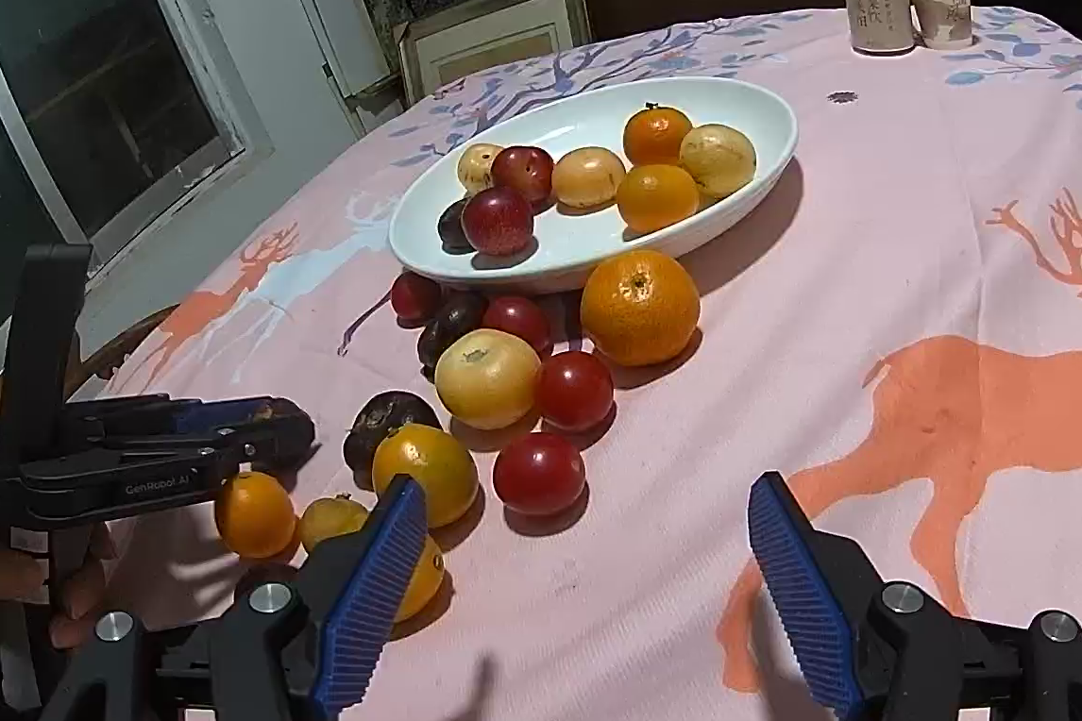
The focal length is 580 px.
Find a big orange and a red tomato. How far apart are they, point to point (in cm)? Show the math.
Big orange: pixel (641, 306), depth: about 21.7 cm
Red tomato: pixel (573, 395), depth: about 20.7 cm
Gap across the image: about 4.1 cm
Depth gap = 21.7 - 20.7 = 1.0 cm
Total distance = sqrt(gap across the image^2 + depth gap^2) = sqrt(4.1^2 + 1.0^2) = 4.2 cm
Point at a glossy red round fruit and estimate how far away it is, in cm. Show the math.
Location: (541, 472)
Edge pixels: (493, 474), (584, 474)
Apparent size = 584 - 493 = 91 px
Actual size: about 3.0 cm
Distance from the camera = focal length * actual size / apparent size = 580 * 3.0 / 91 = 19.1 cm
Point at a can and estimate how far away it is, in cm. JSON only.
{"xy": [877, 3], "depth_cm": 42.3}
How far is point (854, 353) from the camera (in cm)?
20.1
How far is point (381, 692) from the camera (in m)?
0.15
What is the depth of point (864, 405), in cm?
18.1
